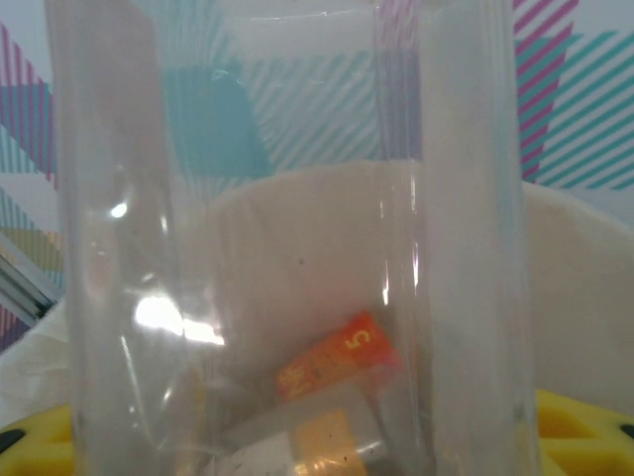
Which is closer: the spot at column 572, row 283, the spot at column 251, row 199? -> the spot at column 572, row 283
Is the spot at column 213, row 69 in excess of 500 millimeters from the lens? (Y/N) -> N
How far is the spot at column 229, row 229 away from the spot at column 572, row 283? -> 174 millimeters
